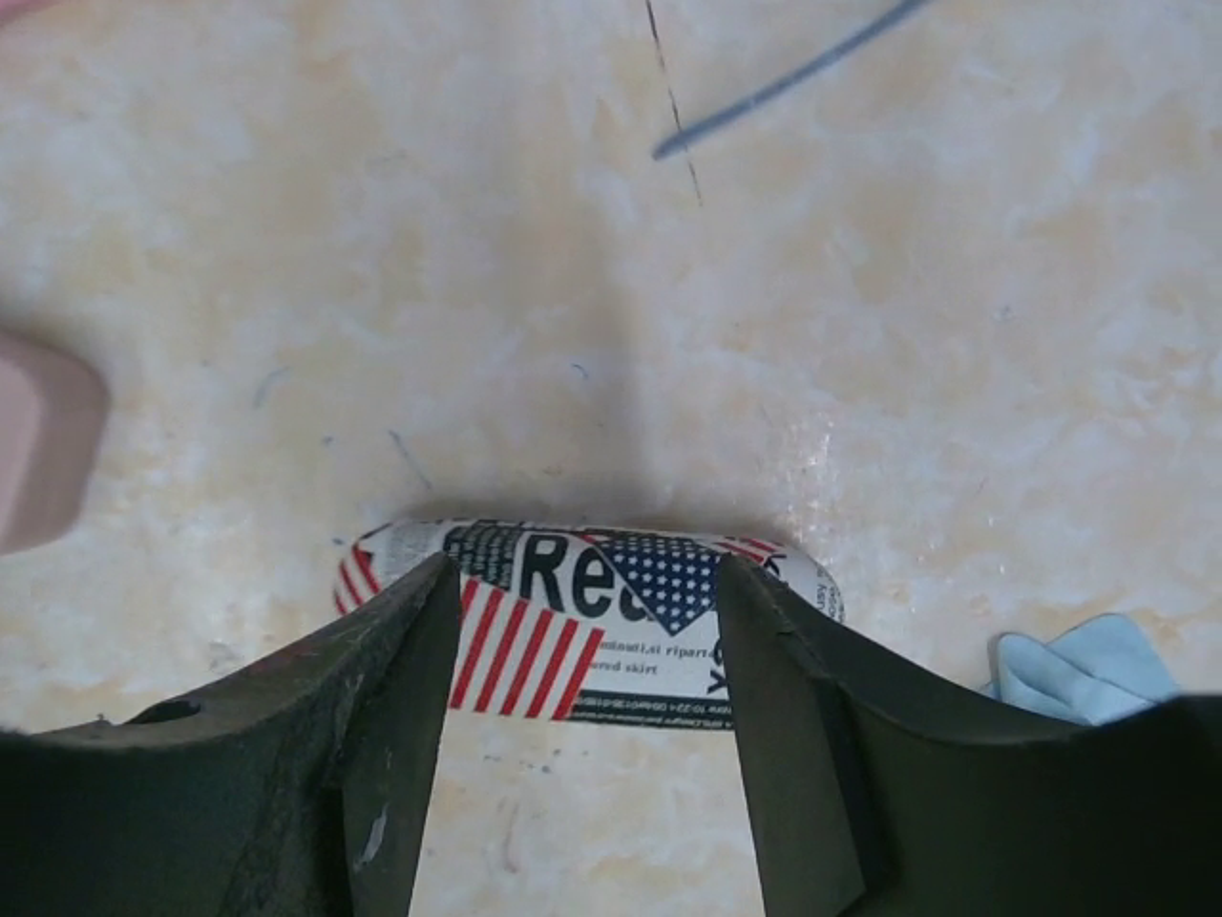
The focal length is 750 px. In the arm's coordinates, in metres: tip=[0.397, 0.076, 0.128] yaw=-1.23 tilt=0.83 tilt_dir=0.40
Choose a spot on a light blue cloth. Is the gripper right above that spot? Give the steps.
Light blue cloth: pixel (1100, 673)
Where the gripper would land: (615, 511)
Error right in the picture ≈ 0.167 m
Error up in the picture ≈ -0.054 m
Picture right, in the arm's axes = (cos(yaw), sin(yaw)) = (cos(-1.23), sin(-1.23)) = (0.334, -0.942)
Picture up, in the arm's axes = (-sin(yaw), cos(yaw)) = (0.942, 0.334)
Move = error right * picture right + error up * picture up = 0.167 * (0.334, -0.942) + (-0.054) * (0.942, 0.334) = (0.005, -0.175) m
New position = tip + move = (0.397, 0.076) + (0.005, -0.175) = (0.402, -0.099) m
Length of the move = sqrt(0.005^2 + (-0.175)^2) = 0.175 m
Lined up (within 0.02 m)? 0.175 >= 0.02, so no
